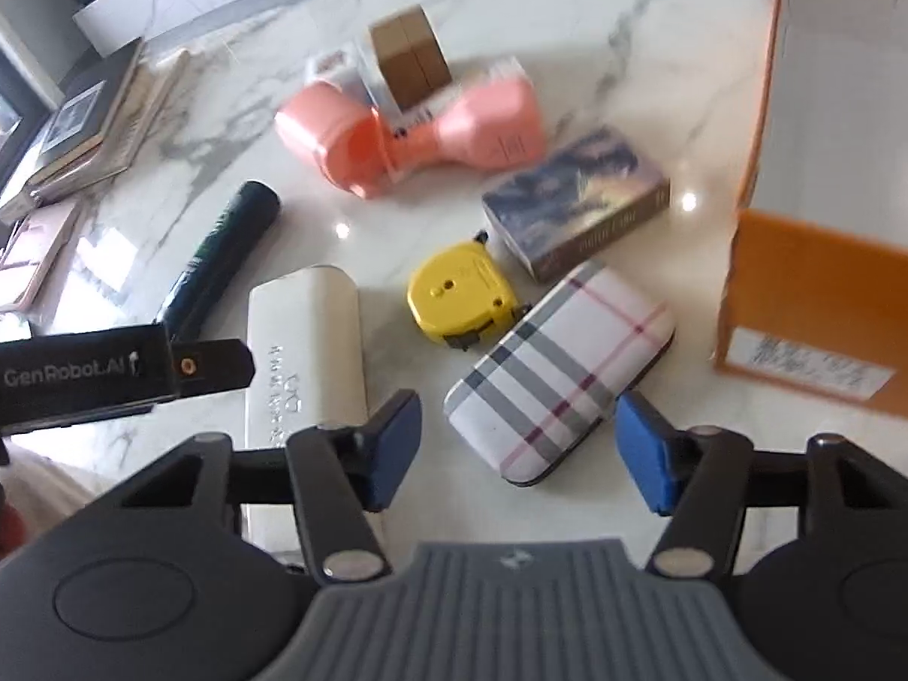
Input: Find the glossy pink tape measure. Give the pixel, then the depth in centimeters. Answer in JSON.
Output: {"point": null, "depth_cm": null}
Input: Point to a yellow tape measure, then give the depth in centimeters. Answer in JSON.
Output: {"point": [463, 301], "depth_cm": 27.3}
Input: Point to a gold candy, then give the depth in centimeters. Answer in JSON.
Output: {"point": null, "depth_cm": null}
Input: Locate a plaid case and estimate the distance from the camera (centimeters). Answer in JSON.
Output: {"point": [560, 372], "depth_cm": 24.0}
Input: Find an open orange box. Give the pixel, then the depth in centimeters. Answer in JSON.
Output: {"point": [906, 290], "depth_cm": 14.5}
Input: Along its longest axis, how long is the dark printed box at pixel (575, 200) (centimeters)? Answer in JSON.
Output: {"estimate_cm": 9.1}
